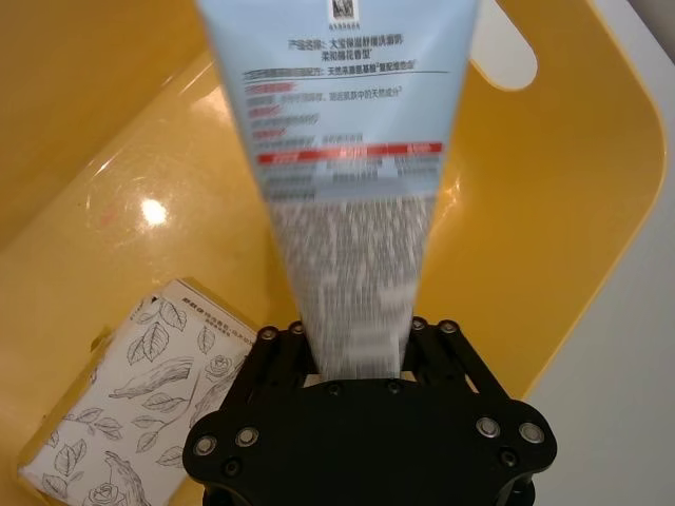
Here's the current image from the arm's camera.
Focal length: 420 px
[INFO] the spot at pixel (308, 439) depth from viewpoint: 10 cm
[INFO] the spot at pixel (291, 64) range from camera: 8 cm
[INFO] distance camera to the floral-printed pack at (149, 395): 17 cm
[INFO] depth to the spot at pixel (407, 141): 9 cm
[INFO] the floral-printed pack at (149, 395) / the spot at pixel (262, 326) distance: 6 cm
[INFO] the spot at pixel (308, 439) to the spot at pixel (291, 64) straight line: 9 cm
